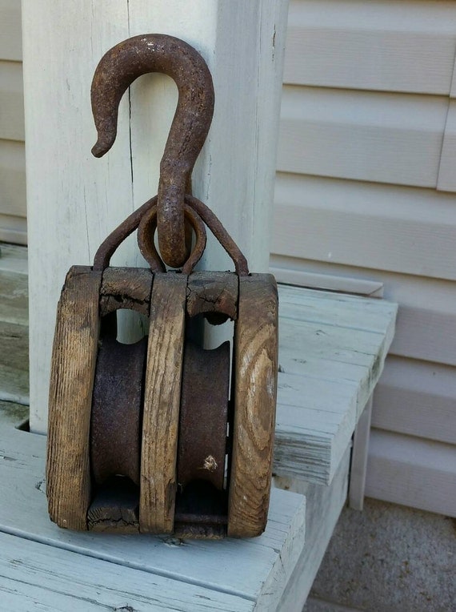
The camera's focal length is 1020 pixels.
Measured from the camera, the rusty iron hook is 76.6 cm away.
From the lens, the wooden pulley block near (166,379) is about 72.9 cm away.
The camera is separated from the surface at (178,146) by 76.9 cm.
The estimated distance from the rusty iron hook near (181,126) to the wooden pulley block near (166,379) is 19.1 cm.
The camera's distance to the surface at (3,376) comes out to 107.9 cm.
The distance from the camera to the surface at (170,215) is 76.7 cm.
